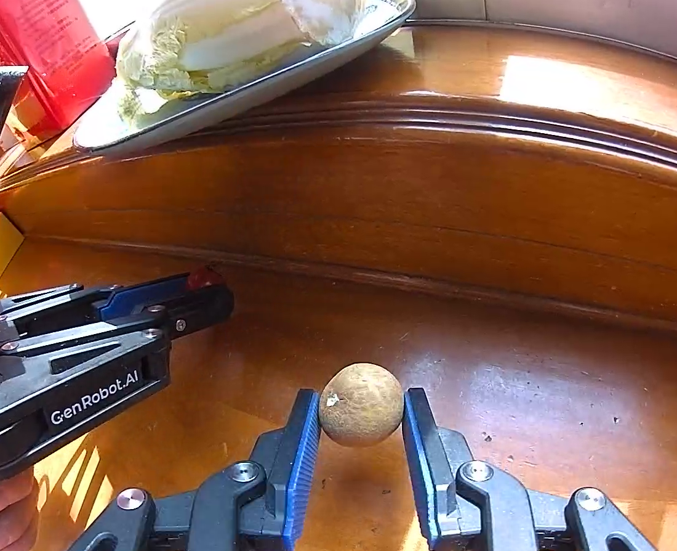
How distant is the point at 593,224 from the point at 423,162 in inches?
2.63

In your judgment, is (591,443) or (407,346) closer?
(591,443)

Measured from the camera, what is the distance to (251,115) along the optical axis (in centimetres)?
14.4

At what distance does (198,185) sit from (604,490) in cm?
23.3

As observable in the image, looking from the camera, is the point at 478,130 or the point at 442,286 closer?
the point at 478,130

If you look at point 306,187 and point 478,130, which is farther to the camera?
point 306,187

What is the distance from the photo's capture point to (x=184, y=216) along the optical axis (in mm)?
210

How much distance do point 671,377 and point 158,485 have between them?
25.5 centimetres

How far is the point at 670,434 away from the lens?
0.346ft

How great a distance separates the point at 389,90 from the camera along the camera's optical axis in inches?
4.86

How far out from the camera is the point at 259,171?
159mm

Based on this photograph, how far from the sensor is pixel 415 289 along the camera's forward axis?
0.18 m

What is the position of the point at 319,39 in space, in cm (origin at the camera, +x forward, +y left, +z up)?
(10.5, 0.7, 7.6)

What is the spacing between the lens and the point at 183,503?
7.1cm

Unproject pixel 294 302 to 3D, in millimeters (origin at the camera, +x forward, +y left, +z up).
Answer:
(198, 23, -14)

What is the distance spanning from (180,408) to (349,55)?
0.586 feet

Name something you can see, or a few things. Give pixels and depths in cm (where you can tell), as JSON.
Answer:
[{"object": "red packet", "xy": [31, 31]}, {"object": "round brown fruit", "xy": [361, 405], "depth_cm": 10.5}]

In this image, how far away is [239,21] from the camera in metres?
0.10
